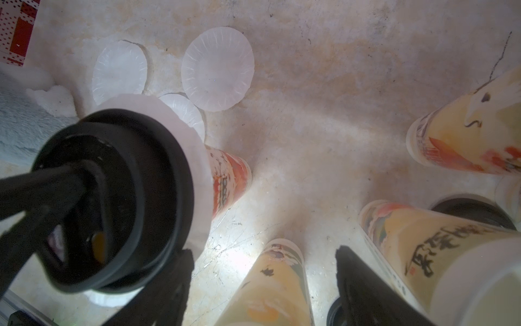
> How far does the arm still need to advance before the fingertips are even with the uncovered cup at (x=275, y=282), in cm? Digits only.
2.7
